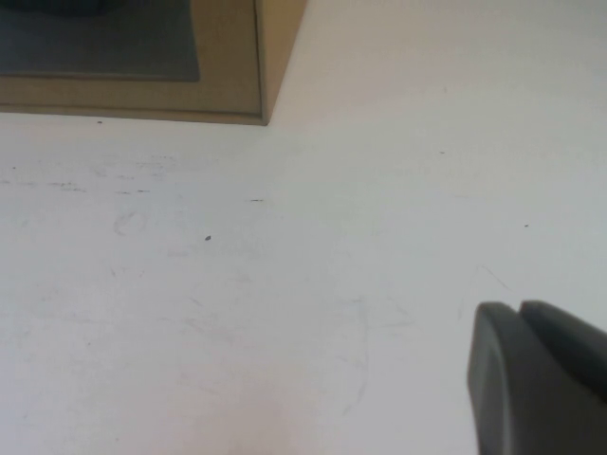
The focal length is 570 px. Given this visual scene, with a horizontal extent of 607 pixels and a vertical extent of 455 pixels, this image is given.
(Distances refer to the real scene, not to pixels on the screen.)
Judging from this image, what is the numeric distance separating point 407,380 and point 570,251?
13.5 centimetres

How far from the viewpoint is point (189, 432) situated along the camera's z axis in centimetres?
25.1

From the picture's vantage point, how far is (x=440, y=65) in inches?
20.45

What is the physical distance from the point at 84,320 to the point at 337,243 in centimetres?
14.7

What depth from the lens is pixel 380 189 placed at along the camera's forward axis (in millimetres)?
381

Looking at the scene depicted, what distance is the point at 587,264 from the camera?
1.053 feet

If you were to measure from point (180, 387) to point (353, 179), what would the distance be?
0.188 meters

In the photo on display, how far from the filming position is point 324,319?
297 mm

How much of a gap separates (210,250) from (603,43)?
1.449 feet

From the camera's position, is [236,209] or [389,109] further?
[389,109]

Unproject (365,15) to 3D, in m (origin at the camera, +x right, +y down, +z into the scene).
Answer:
(0.075, -0.235, 0.618)

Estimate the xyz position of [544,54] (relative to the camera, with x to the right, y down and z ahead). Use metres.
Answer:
(0.228, -0.165, 0.529)

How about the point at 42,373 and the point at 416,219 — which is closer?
the point at 42,373

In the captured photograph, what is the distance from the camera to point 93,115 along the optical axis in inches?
18.44

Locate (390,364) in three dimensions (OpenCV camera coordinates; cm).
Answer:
(4.5, 6.3, 27.4)

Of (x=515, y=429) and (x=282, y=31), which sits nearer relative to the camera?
(x=515, y=429)

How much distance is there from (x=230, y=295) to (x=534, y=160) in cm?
23.5

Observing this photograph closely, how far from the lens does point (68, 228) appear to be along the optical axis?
0.362m

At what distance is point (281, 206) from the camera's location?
1.219 ft

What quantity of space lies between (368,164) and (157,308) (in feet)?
0.596

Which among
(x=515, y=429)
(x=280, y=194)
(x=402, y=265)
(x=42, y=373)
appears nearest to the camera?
(x=515, y=429)

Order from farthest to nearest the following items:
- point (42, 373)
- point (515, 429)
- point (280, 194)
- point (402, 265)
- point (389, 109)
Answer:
1. point (389, 109)
2. point (280, 194)
3. point (402, 265)
4. point (42, 373)
5. point (515, 429)

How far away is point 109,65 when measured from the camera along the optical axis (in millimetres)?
434
